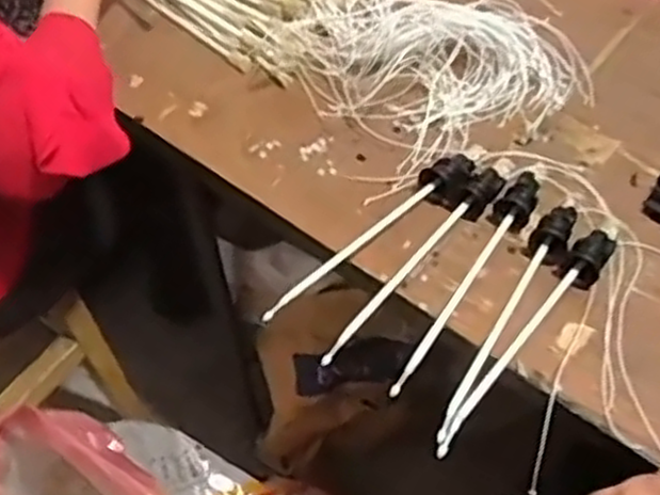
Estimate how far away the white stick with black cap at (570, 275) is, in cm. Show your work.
Opposite edges: (601, 230), (442, 456)
Physical size ≈ 19.7 cm
Apparent size = √((601 − 442)² + (456 − 230)²) = 276 px
Focal length ≈ 820 px
Depth = focal length × physical size / apparent size = 820 × 19.7 / 276 = 58.5 cm
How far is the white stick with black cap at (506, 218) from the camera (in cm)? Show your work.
Opposite edges: (538, 185), (389, 390)
Physical size ≈ 19.1 cm
Apparent size = √((538 − 389)² + (390 − 185)²) = 253 px
Depth = focal length × physical size / apparent size = 820 × 19.1 / 253 = 61.9 cm
